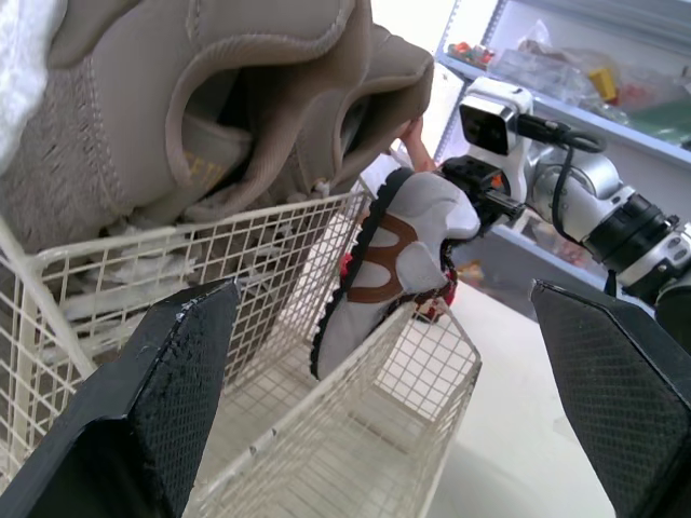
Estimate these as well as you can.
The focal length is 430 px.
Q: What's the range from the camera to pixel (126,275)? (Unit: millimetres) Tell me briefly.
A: From the lens, pixel (126,275) is about 155 mm away.
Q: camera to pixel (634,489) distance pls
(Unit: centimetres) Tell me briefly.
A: Pixel (634,489) has a depth from the camera of 6 cm.
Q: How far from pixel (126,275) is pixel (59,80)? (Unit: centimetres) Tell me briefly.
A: The direct distance between pixel (59,80) and pixel (126,275) works out to 7 cm.
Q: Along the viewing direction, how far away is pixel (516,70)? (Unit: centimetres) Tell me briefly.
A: From the viewpoint of this photo, pixel (516,70) is 141 cm away.
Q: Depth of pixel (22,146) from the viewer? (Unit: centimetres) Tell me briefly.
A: The range from the camera to pixel (22,146) is 12 cm.
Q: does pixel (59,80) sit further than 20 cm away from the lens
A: No.
